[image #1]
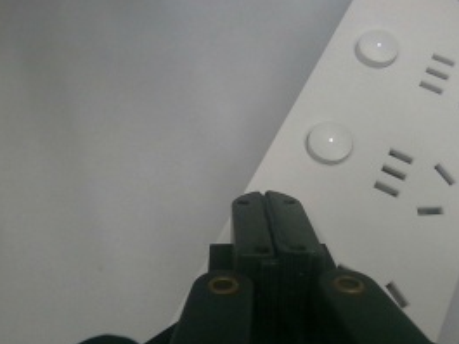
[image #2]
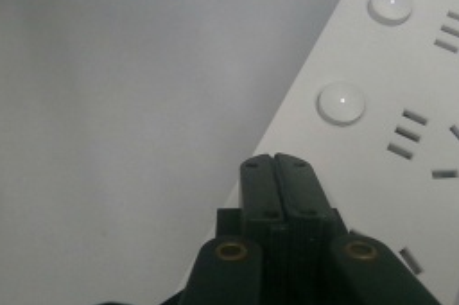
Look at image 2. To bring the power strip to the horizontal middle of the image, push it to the left.
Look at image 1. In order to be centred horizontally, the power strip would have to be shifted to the left.
